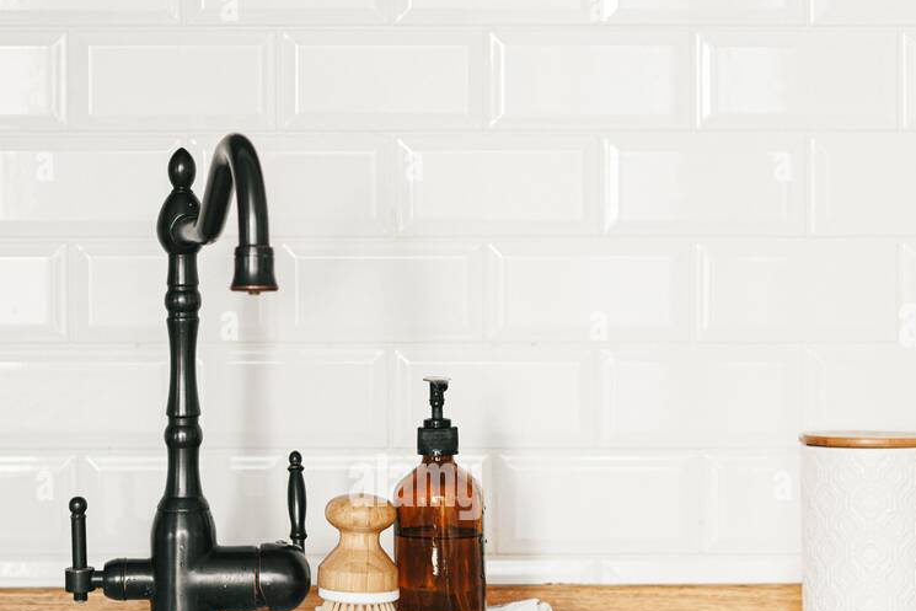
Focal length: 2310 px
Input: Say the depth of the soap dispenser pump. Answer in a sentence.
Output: The z-distance from the camera to the soap dispenser pump is 1.70 metres.
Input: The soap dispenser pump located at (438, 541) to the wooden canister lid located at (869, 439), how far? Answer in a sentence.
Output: The estimated distance from the wooden canister lid located at (869, 439) to the soap dispenser pump located at (438, 541) is 0.34 metres.
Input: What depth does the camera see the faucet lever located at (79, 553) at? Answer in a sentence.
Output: The faucet lever located at (79, 553) sits 1.70 metres from the camera.
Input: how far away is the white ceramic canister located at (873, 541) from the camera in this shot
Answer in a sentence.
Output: The white ceramic canister located at (873, 541) sits 1.76 metres from the camera.
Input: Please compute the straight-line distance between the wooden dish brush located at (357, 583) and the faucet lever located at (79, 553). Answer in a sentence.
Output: The straight-line distance between the wooden dish brush located at (357, 583) and the faucet lever located at (79, 553) is 0.21 metres.
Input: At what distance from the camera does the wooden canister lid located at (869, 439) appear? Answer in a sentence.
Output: The camera depth at the wooden canister lid located at (869, 439) is 1.75 metres.
